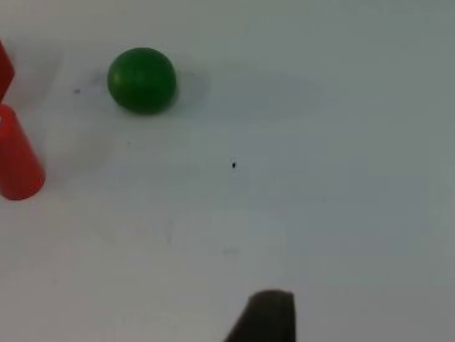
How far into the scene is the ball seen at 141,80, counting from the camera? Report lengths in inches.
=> Roughly 19.6 in from the viewpoint.
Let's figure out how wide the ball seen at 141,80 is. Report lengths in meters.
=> roughly 0.045 m
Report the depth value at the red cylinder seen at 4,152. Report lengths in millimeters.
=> Roughly 442 mm from the viewpoint.
